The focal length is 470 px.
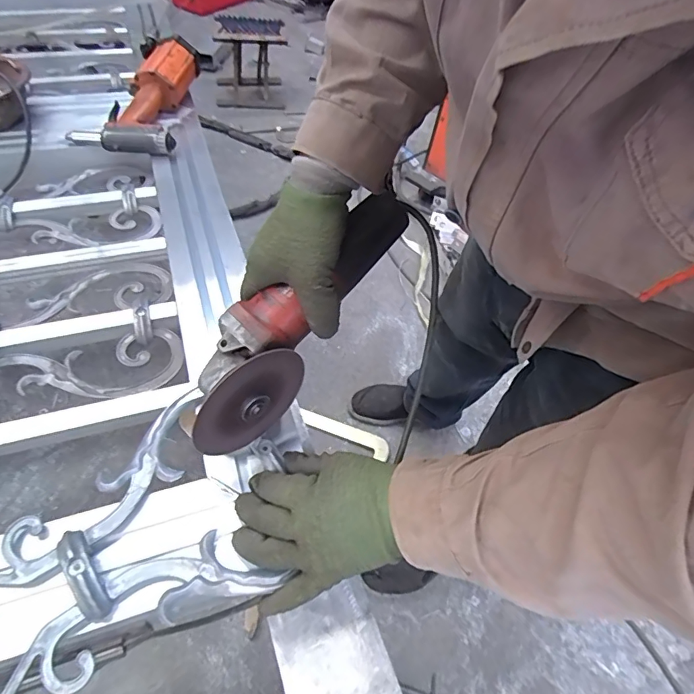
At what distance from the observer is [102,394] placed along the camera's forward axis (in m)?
0.550

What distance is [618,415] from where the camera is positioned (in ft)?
0.936

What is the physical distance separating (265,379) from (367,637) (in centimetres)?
27.2

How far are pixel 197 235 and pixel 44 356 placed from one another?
26.3 cm

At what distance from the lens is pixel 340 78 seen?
37.6cm

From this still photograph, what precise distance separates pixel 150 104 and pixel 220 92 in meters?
1.431

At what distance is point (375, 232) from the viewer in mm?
455

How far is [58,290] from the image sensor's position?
0.639 meters

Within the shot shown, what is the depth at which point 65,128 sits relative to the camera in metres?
0.799

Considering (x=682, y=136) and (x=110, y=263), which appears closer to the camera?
(x=682, y=136)

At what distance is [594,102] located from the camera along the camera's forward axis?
0.195 m

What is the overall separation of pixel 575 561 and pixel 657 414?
96mm

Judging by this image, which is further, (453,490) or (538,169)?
(453,490)

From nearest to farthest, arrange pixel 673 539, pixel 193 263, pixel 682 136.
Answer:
pixel 682 136
pixel 673 539
pixel 193 263

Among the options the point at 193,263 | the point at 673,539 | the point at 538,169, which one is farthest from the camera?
the point at 193,263

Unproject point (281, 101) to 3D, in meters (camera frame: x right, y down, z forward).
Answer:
(-0.307, -1.158, 2.167)

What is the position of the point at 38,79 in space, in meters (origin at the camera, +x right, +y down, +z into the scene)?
(-0.608, -0.527, 0.894)

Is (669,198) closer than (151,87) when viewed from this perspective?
Yes

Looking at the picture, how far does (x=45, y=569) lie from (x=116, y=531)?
59 millimetres

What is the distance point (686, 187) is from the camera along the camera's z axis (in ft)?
0.578

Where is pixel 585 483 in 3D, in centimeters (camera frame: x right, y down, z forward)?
(13.5, 7.7, 27.4)

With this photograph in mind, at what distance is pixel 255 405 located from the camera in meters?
0.415

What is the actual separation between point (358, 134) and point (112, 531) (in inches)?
16.18
